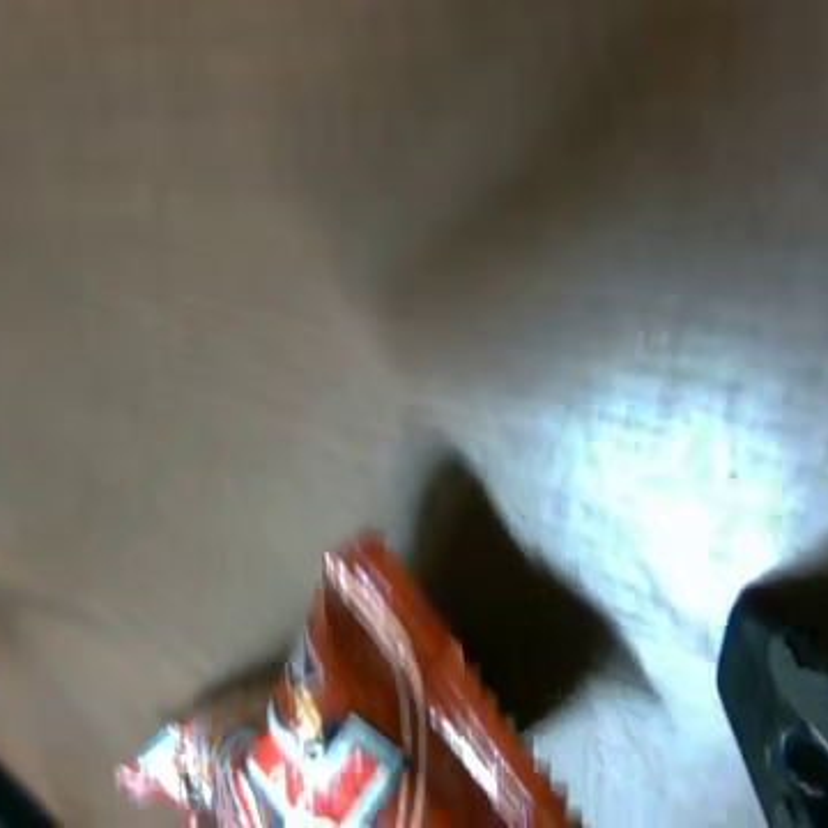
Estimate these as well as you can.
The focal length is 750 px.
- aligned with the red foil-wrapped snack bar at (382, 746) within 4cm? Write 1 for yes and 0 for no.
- 1
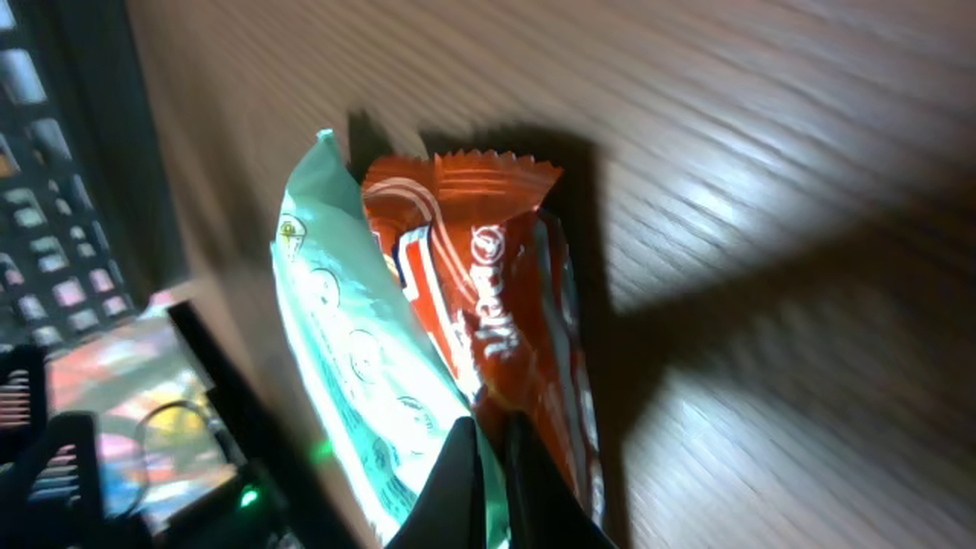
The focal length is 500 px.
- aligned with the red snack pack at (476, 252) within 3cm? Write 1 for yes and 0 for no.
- 0
